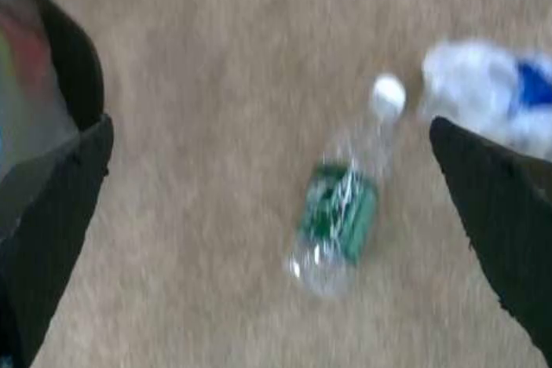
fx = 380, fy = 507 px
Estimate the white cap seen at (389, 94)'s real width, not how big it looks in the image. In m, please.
0.034
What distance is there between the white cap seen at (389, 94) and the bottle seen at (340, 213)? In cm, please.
12.4
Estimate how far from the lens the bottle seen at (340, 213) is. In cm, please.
32.4
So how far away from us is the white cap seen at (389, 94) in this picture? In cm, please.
38.8
